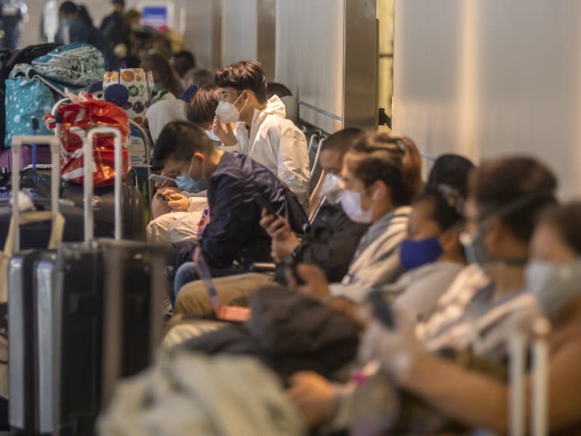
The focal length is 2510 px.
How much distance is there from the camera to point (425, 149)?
10.6 metres

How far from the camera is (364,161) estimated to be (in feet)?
26.8

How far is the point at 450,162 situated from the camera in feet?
26.4

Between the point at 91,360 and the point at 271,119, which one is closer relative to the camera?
the point at 91,360

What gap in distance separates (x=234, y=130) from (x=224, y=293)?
417 centimetres

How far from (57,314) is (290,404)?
234 centimetres

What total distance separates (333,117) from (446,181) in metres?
7.93

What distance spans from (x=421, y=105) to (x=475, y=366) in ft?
17.8

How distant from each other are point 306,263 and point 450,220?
1725 millimetres

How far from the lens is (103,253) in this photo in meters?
7.79

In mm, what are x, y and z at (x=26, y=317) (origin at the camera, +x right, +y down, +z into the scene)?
(-863, 324, 8225)

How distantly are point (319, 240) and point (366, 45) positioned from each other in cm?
565

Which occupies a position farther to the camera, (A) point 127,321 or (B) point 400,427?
(A) point 127,321

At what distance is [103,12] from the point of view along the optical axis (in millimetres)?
60521

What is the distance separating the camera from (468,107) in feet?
30.4

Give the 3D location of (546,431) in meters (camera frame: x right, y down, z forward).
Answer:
(0.52, 0.43, 5.11)

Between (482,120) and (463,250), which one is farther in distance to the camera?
(482,120)

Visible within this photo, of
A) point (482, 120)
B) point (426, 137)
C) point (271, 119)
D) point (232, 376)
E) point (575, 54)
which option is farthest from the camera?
point (271, 119)

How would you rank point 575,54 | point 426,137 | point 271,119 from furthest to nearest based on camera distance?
point 271,119 → point 426,137 → point 575,54

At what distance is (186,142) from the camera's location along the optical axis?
10022 mm

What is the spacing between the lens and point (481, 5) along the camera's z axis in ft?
29.5

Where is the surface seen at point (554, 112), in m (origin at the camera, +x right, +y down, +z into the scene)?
(0.76, -0.30, 7.26)

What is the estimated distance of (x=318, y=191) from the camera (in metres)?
12.3
